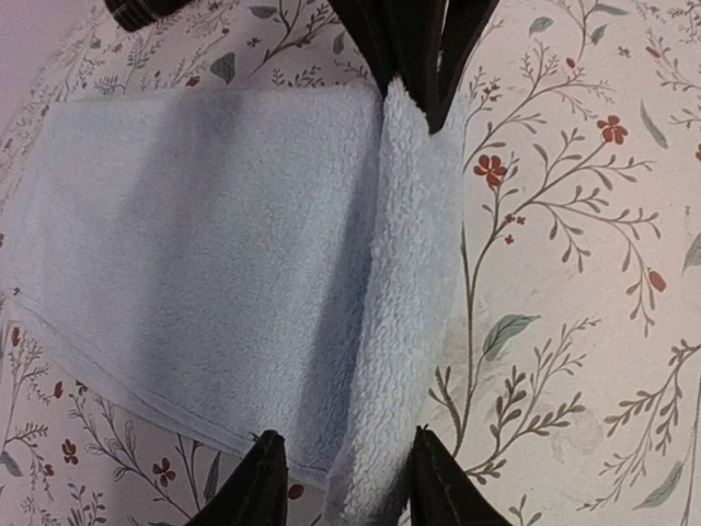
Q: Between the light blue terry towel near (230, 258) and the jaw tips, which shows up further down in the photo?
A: the jaw tips
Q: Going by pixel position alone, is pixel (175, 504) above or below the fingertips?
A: below
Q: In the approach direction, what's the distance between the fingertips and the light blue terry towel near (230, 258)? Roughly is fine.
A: approx. 8cm
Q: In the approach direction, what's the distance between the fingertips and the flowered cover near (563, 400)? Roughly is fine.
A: approx. 2cm
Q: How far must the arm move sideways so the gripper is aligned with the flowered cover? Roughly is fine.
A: right: 8cm
